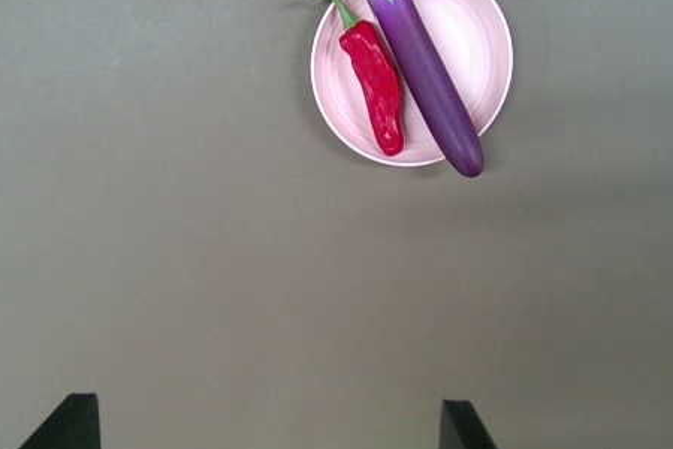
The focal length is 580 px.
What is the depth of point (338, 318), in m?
0.671
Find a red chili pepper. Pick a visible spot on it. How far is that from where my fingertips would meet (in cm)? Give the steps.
Where the fingertips would meet: pixel (270, 433), depth ≈ 16.4 cm
Red chili pepper: pixel (373, 65), depth ≈ 55.7 cm
Forward = object depth − fingertip depth = 55.7 − 16.4 = 39.3 cm
Right of the fingertips ≈ 7.4 cm
Down from the fingertips ≈ -20.6 cm
Distance = √(forward² + right² + down²) = √(39.3² + 7.4² + (-20.6)²) = 45.0 cm
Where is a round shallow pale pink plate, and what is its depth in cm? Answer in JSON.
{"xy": [459, 12], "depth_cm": 57.4}
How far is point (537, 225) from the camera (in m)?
0.634
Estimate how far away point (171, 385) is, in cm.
70.2
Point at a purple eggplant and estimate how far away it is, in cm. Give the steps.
Position in the image: (423, 69)
Edge pixels: (397, 62), (432, 45)
Apparent span = √((432 − 397)² + (62 − 45)²) = 39 px
Real span ≈ 3.5 cm
Depth = focal length × real span ÷ apparent span = 580 × 3.5 ÷ 39 = 52.1 cm
